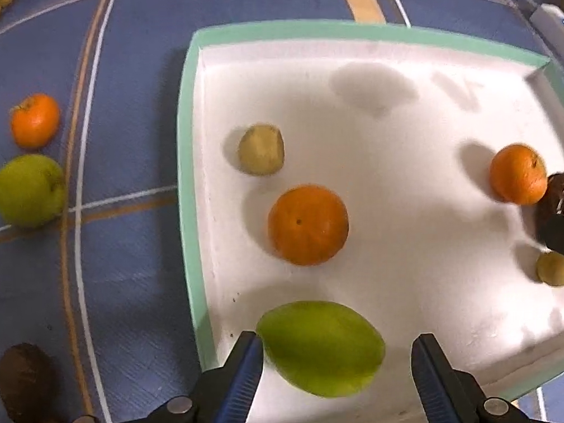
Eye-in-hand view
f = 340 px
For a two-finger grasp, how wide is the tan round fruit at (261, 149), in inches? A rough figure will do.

1in

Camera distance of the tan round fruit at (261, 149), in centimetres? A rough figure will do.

16cm

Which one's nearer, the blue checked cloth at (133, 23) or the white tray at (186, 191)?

The white tray

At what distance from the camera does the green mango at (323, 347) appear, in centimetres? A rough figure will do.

13cm

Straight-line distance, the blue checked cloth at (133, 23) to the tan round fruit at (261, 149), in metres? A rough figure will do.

0.17m

